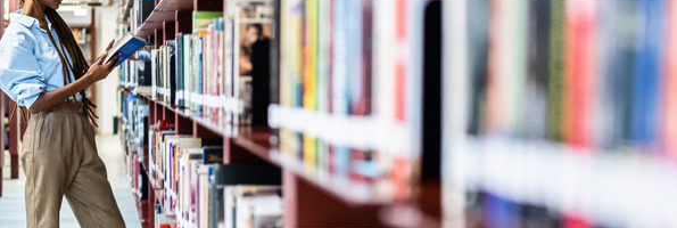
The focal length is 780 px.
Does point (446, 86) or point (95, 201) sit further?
point (95, 201)

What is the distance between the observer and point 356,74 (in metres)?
0.92

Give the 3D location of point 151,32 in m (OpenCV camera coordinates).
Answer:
(-1.34, -0.58, 5.53)

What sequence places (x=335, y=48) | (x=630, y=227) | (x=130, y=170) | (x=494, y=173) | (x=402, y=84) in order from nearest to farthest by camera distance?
(x=630, y=227)
(x=494, y=173)
(x=402, y=84)
(x=335, y=48)
(x=130, y=170)

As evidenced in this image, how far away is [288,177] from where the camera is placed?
1.27 meters

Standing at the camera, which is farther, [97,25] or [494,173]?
[97,25]

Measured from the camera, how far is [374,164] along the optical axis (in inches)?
33.9

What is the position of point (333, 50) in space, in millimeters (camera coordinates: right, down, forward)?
(-6, -80, 992)

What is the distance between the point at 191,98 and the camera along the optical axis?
241 cm

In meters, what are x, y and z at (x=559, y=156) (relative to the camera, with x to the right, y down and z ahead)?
(0.16, 0.03, 0.58)

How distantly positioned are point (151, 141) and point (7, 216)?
318 centimetres

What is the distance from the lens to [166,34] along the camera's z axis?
13.5 feet

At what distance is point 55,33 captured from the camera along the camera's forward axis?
3.06 metres

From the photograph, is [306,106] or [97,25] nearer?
[306,106]

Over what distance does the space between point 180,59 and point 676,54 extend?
2.38 metres

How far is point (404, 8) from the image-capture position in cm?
81

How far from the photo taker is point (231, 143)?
175 cm

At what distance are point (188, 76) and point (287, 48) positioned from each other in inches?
53.2

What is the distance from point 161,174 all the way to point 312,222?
8.10 feet

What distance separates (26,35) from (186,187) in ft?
3.25

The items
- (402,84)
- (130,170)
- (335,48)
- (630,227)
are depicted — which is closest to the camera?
(630,227)

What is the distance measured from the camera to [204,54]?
2.17 m

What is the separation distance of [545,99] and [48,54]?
104 inches
